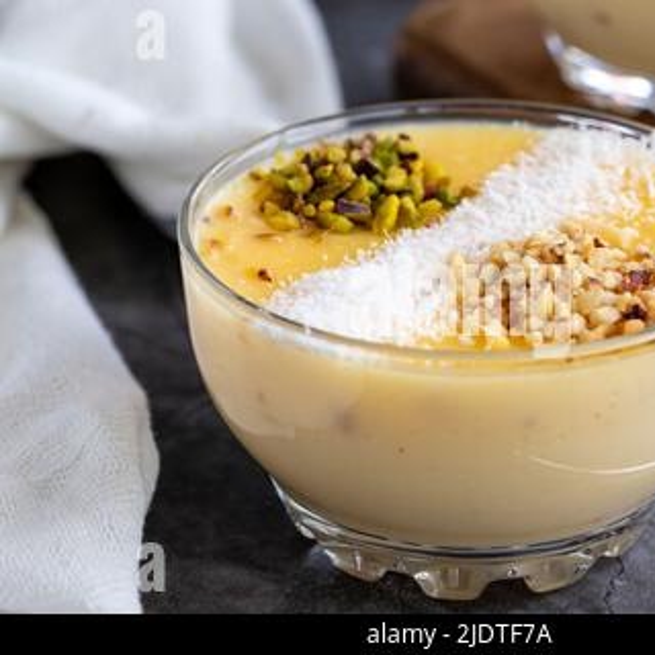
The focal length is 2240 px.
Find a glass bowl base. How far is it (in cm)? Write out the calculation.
Location: (467, 561)
Endpoints: (295, 525), (623, 553)
Size in the image = sqrt((623 - 295)^2 + (553 - 525)^2) = 329 px
Actual size: about 6.5 cm
Depth = focal length * actual size / size in the image = 2240 * 6.5 / 329 = 44.3 cm
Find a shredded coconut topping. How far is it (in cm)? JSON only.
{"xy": [469, 234], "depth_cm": 45.2}
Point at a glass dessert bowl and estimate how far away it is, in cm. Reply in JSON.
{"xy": [465, 400], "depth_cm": 40.4}
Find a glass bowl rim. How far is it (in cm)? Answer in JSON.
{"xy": [471, 115], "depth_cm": 50.7}
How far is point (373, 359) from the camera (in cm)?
40.5
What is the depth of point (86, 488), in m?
0.458
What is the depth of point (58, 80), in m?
0.560
